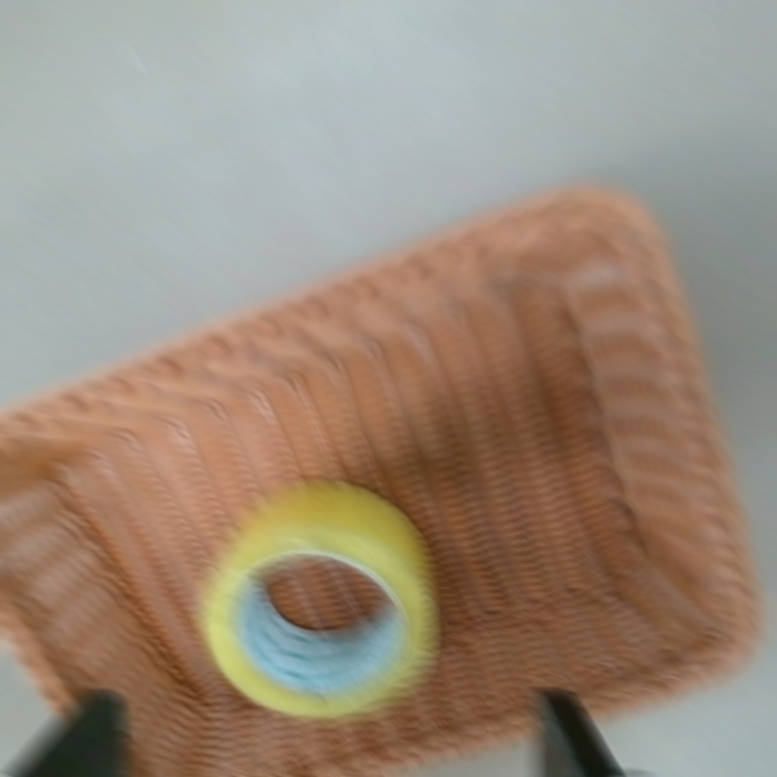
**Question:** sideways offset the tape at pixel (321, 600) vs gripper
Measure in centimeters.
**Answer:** left 2.1

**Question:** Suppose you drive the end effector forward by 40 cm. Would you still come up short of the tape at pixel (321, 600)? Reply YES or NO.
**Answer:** NO

